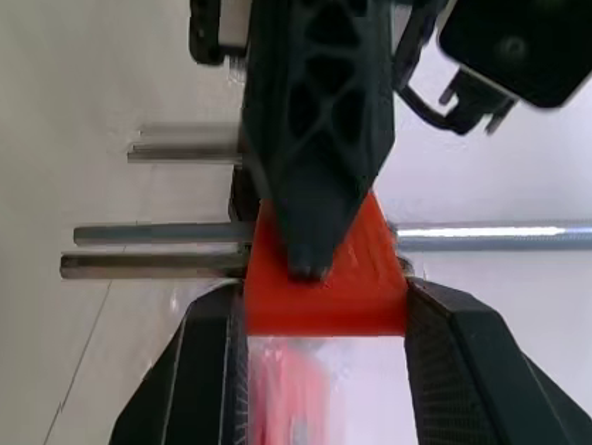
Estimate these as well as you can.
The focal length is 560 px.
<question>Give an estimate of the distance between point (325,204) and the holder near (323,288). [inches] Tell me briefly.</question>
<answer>Roughly 0.6 inches in a straight line.</answer>
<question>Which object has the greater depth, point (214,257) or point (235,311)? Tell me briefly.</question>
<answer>I think point (214,257).</answer>
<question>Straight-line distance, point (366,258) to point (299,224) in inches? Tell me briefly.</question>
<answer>Around 0.6 inches.</answer>
